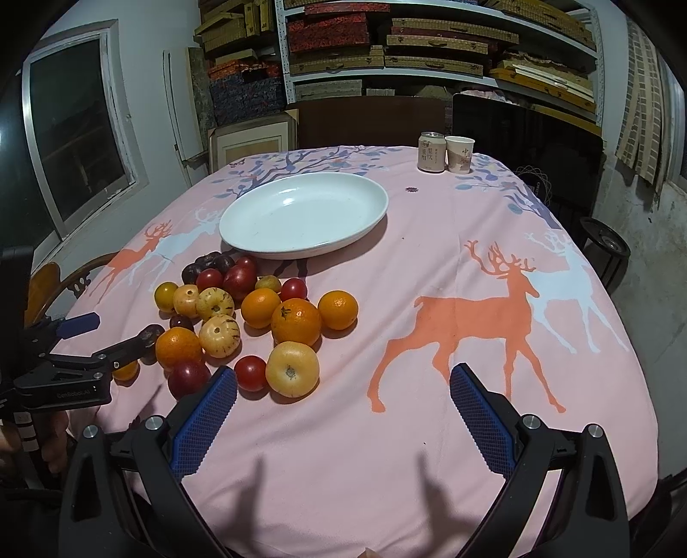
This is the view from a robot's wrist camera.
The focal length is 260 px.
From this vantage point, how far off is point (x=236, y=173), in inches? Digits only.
25.6
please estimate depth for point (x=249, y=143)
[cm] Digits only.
136.2
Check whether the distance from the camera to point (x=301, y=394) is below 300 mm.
Yep.
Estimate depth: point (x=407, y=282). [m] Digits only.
0.281
